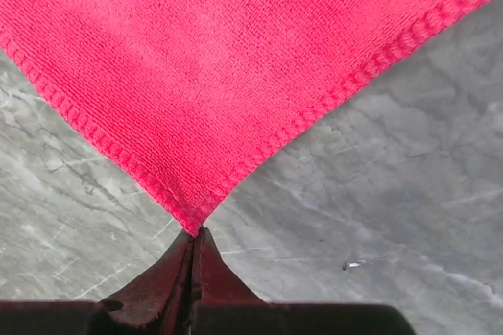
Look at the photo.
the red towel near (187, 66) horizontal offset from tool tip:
0.2 cm left.
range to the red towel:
12.7 cm.
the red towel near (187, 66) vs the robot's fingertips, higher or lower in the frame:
Higher.
